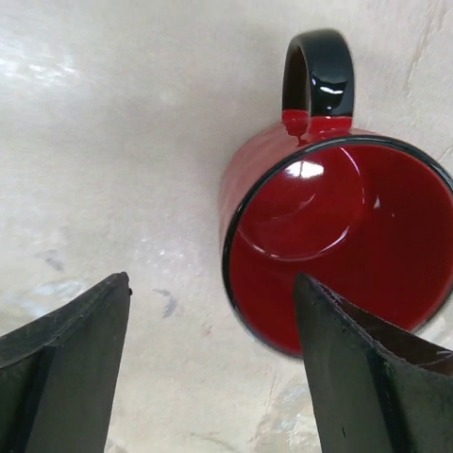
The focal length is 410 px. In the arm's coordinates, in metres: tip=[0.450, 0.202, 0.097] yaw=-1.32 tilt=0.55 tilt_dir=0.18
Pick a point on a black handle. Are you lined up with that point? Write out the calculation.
Black handle: at (319, 66)
Where the gripper would land: (203, 239)
Gap right in the image ≈ 0.035 m
Gap up in the image ≈ 0.081 m
Image right, in the arm's axes = (cos(yaw), sin(yaw)) = (cos(-1.32), sin(-1.32)) = (0.248, -0.969)
Image up, in the arm's axes = (-sin(yaw), cos(yaw)) = (0.969, 0.248)
Move = gap right × image right + gap up × image up = 0.035 × (0.248, -0.969) + 0.081 × (0.969, 0.248) = (0.087, -0.014) m
New position = tip + move = (0.450, 0.202) + (0.087, -0.014) = (0.537, 0.188) m
Distance to move = √(0.087² + (-0.014)²) = 0.088 m
Lined up (within 0.02 m)? 0.088 ≥ 0.02, so no
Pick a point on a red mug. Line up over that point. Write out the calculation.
Red mug: at (343, 211)
Where the gripper would land: (203, 239)
Gap right in the image ≈ 0.076 m
Gap up in the image ≈ 0.018 m
Image right, in the arm's axes = (cos(yaw), sin(yaw)) = (cos(-1.32), sin(-1.32)) = (0.248, -0.969)
Image up, in the arm's axes = (-sin(yaw), cos(yaw)) = (0.969, 0.248)
Move = gap right × image right + gap up × image up = 0.076 × (0.248, -0.969) + 0.018 × (0.969, 0.248) = (0.036, -0.069) m
New position = tip + move = (0.450, 0.202) + (0.036, -0.069) = (0.486, 0.133) m
Distance to move = √(0.036² + (-0.069)²) = 0.078 m
Lined up to begin with (within 0.02 m)? 0.078 ≥ 0.02, so no
